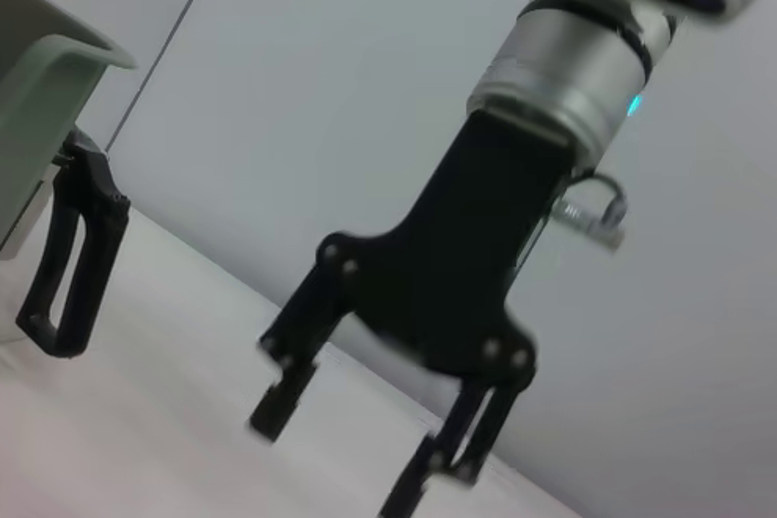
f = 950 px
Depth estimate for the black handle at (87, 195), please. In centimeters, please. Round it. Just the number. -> 50
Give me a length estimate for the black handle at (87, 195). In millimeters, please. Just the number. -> 109
